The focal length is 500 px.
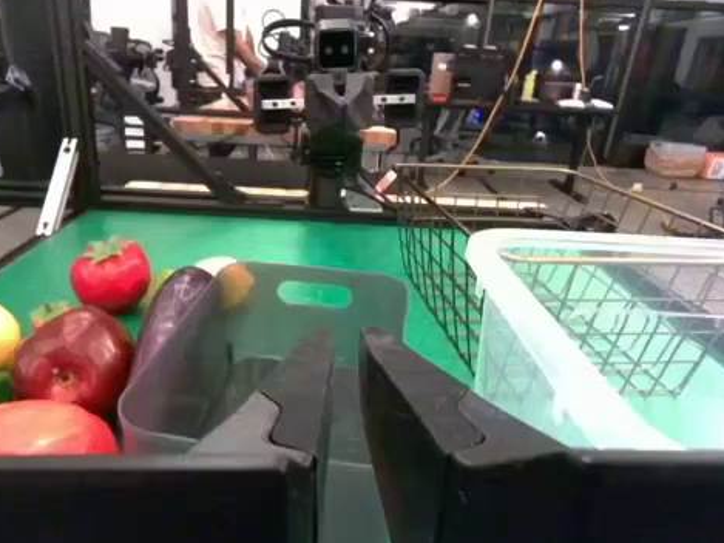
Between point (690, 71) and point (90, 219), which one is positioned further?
point (690, 71)

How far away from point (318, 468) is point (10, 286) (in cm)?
55.3

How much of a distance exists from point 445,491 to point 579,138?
16.636 ft

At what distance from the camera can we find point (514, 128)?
4.62 m

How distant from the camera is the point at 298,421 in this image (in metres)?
0.07

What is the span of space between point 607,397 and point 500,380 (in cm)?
10.9

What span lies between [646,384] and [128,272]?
1.324 ft

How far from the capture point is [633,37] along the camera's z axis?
14.698 feet

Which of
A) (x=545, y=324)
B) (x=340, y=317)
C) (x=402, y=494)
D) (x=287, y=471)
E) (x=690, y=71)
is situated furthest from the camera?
(x=690, y=71)

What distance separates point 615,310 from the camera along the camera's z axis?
29.5 centimetres

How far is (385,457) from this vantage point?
87 millimetres

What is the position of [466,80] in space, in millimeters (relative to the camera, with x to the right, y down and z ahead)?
(837, -1544, 4187)

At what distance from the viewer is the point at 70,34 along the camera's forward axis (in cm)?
67.3

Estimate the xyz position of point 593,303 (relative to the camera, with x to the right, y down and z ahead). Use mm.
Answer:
(127, 17, 293)

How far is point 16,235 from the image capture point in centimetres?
62.0

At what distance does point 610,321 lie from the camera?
0.30 metres

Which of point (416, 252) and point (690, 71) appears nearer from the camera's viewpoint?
point (416, 252)

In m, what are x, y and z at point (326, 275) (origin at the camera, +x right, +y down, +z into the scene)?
(-0.028, 0.003, 0.389)

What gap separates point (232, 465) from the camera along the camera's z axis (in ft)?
0.12

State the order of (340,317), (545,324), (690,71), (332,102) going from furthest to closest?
(690,71)
(332,102)
(340,317)
(545,324)

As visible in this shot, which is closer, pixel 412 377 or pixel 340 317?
pixel 412 377

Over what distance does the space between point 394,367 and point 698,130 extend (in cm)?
578.9

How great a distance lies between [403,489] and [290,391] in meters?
0.02
